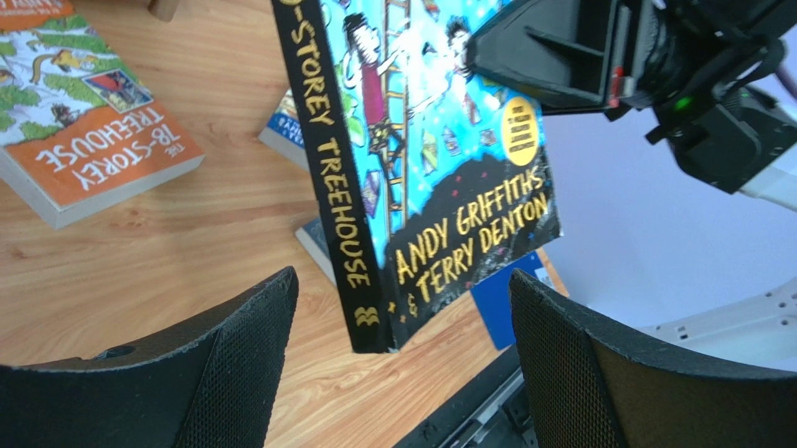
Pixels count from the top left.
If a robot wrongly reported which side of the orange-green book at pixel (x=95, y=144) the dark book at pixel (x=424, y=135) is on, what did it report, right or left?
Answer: Left
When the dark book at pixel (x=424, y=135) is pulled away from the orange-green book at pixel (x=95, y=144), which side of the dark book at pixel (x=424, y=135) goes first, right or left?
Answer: Right
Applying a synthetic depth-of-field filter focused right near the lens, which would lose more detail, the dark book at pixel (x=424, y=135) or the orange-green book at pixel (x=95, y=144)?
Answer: The orange-green book
